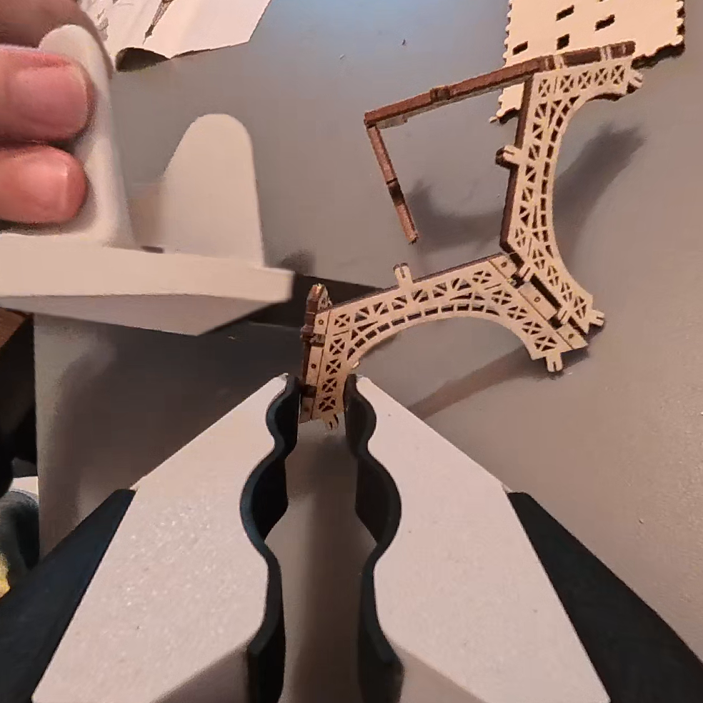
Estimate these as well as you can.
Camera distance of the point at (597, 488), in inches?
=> around 4.8 in
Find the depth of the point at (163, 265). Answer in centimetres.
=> around 11.6 cm
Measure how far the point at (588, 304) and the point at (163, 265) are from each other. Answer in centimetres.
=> around 9.3 cm
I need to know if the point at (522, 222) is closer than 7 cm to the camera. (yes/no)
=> no
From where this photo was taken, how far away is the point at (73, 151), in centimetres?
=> around 12.8 cm
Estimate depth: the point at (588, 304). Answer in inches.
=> around 5.3 in
